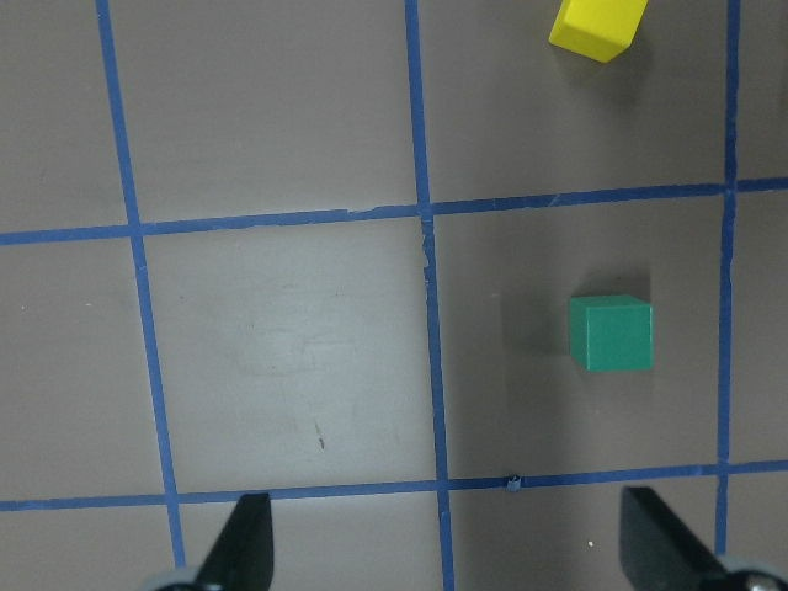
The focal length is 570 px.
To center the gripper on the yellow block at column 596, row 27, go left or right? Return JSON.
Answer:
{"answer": "right"}
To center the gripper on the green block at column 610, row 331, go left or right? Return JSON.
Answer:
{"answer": "right"}
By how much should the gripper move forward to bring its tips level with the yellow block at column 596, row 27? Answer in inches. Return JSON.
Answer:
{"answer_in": 9.9}
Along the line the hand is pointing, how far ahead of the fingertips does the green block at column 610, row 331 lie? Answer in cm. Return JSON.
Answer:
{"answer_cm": 26.7}
